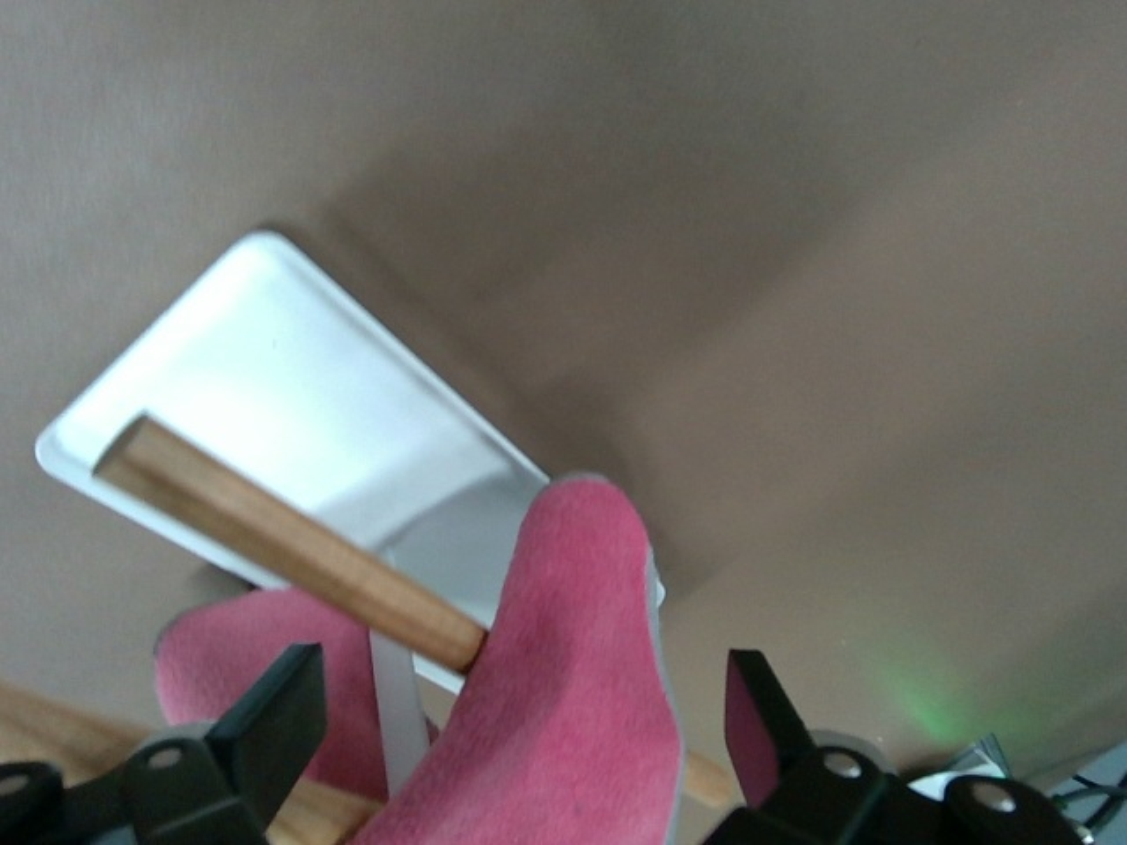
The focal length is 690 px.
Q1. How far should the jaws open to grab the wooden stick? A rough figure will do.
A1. Approximately 14 millimeters

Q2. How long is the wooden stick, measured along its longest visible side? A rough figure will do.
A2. Approximately 102 millimeters

